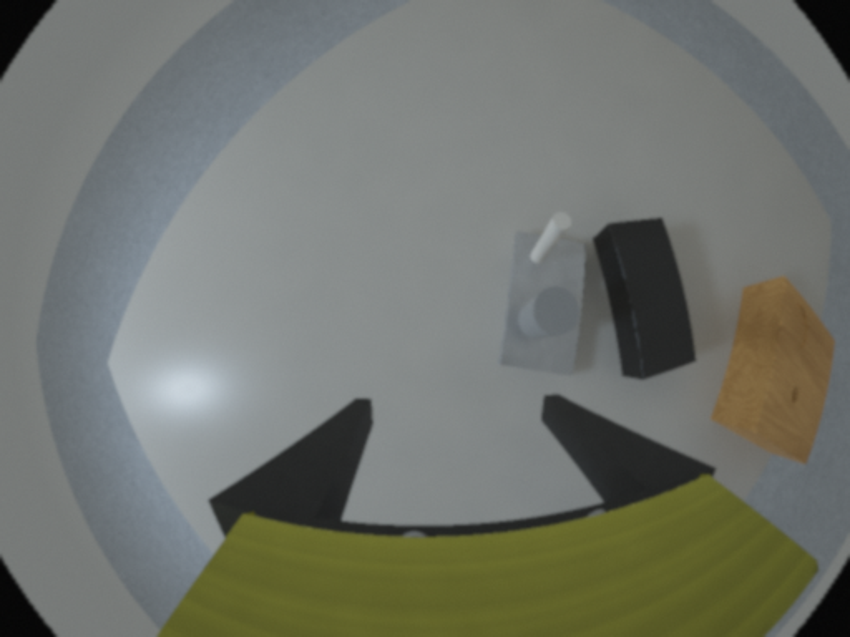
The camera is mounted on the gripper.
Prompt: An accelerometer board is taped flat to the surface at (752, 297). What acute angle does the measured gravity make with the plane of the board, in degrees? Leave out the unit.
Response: 0

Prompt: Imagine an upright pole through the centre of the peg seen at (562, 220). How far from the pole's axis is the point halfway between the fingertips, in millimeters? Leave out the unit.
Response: 113

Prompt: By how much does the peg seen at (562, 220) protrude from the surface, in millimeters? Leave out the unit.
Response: 70

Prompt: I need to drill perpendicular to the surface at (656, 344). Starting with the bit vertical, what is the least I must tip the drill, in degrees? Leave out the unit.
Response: 0

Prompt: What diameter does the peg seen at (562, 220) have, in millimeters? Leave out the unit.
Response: 11

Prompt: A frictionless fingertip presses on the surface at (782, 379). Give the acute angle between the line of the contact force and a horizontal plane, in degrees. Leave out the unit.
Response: 90

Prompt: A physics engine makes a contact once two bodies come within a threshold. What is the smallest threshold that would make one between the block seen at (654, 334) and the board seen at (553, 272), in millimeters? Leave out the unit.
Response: 13

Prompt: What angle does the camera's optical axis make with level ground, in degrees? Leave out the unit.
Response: 80

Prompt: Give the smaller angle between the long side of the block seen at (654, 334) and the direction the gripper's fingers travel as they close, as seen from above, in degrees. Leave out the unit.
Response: 80

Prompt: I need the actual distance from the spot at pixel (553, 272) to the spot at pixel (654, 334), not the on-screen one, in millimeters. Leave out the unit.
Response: 92

